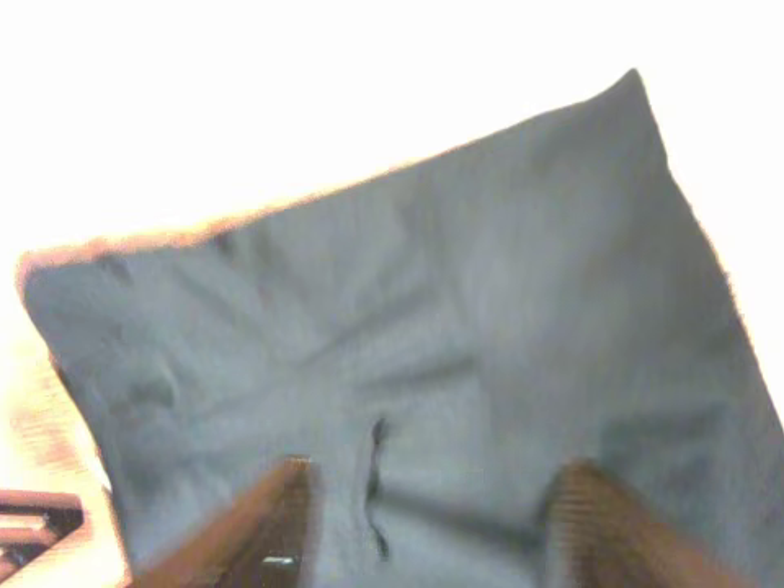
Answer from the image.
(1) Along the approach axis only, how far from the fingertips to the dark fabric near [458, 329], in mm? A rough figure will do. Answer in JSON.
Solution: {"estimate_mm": 143}
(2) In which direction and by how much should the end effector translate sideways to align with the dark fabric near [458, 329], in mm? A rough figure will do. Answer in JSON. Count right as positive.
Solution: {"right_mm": 9}
